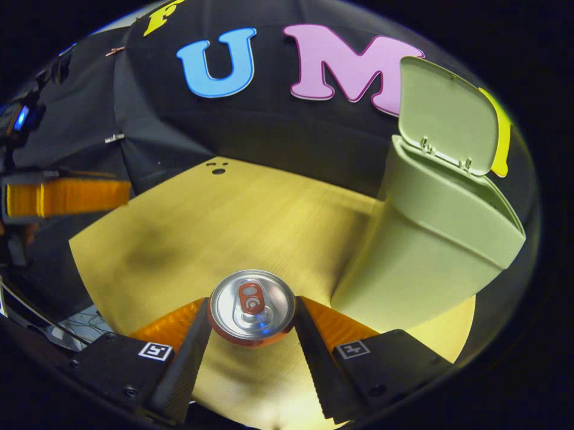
Query: distance from camera to point (x=412, y=189)? Use a full sentence.
Result: Along the camera's viewing axis, point (x=412, y=189) is 12.5 cm out.
Query: I need to know which of point (x=332, y=320) and point (x=205, y=200) is farther from the camera. Use a full sentence.
Result: Of point (x=332, y=320) and point (x=205, y=200), the more distant from the viewpoint is point (x=205, y=200).
Query: Tell me how far into the scene the wooden table seen at (x=227, y=215) sits, measured from the camera. Use a full sentence.
Result: Seen from the camera, the wooden table seen at (x=227, y=215) lies at a depth of 47.4 cm.
Query: The red pop can seen at (x=252, y=307) — depth? Use a full sentence.
Result: The distance from the camera to the red pop can seen at (x=252, y=307) is 10.0 cm.
Query: How far does the camera sit from point (x=338, y=136)? Use a full sentence.
Result: The distance from the camera to point (x=338, y=136) is 48.4 cm.
Query: Can you tell if point (x=202, y=329) is closer to the camera than point (x=214, y=206)?
Result: yes
Query: how far is it the wooden table seen at (x=227, y=215) to the red pop can seen at (x=252, y=307)
Use a full sentence.
Result: Measured in 3D, the distance from the wooden table seen at (x=227, y=215) to the red pop can seen at (x=252, y=307) is 40.2 cm.
Query: How much distance lies between point (x=412, y=189) and point (x=202, y=329), point to point? Use a full sentence.
Result: The segment joining point (x=412, y=189) and point (x=202, y=329) has a length of 18.3 cm.
